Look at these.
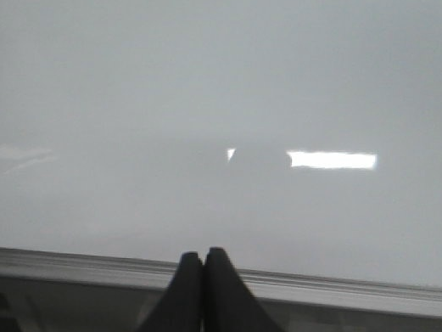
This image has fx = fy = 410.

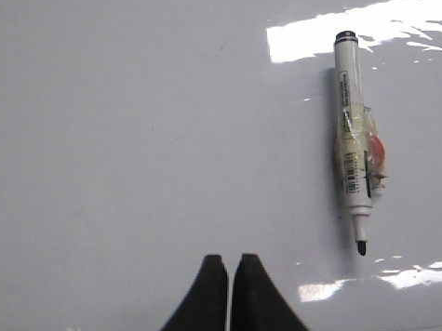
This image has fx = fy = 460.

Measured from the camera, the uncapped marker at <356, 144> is 262 mm away.
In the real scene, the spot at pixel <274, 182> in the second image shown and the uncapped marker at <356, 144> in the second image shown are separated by 55 mm, point to point.
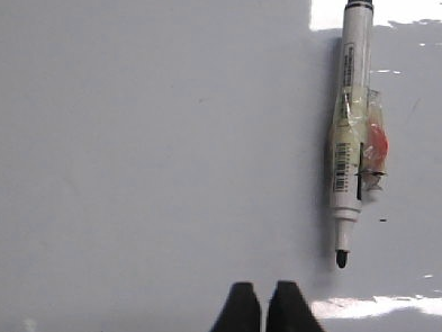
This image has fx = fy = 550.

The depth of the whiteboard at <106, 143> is 288 mm.
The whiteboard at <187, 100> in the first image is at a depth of 278 mm.
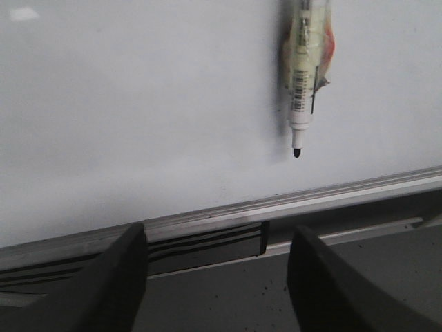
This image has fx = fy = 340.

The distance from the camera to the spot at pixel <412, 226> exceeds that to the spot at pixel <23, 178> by 416 mm.
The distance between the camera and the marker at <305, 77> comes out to 183 mm.
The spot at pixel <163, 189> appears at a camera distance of 238 mm.
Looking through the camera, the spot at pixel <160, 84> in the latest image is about 201 mm away.
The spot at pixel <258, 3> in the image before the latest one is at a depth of 306 mm.
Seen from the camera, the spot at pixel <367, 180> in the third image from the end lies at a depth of 257 mm.
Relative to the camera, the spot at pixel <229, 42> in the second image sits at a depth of 317 mm.
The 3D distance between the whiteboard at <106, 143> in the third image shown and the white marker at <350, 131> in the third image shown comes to 123 mm.
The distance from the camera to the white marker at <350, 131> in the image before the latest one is 257 mm.
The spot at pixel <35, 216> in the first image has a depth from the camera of 294 mm.
